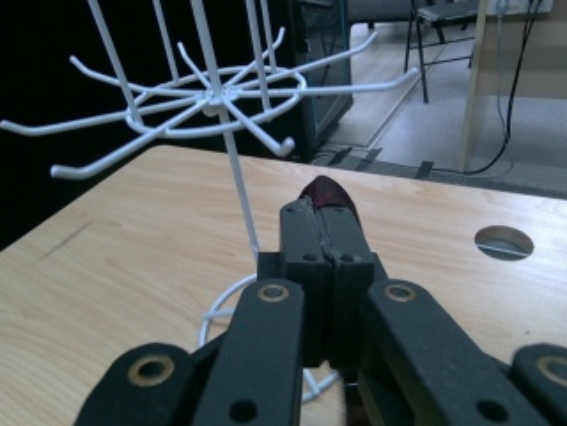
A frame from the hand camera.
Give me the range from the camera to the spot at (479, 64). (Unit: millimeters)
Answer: 1316 mm.
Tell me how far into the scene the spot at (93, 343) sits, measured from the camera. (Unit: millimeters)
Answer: 347 mm.
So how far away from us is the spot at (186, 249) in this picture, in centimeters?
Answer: 43.0 cm.
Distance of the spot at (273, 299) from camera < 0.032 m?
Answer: No.
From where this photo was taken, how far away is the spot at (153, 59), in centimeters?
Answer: 100.9 cm.
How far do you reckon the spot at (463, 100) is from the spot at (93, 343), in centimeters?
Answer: 216.0 cm.
